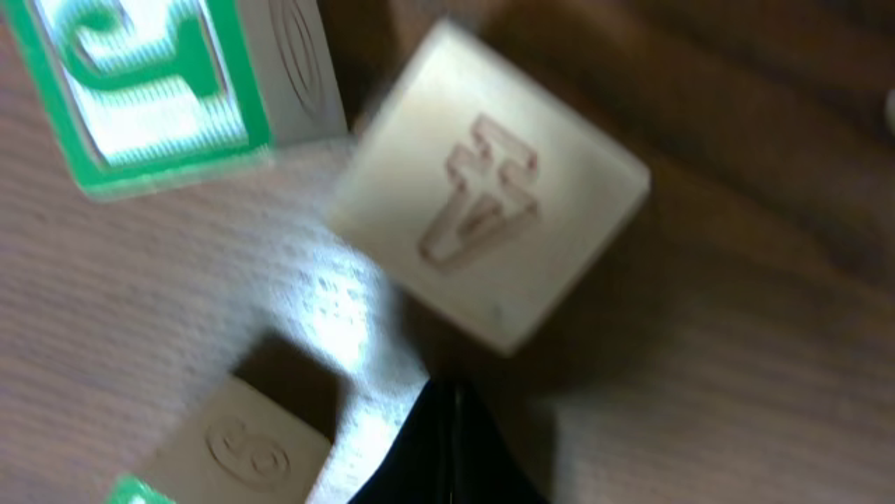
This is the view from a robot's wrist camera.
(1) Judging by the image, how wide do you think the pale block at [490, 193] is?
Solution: 1.2 inches wide.
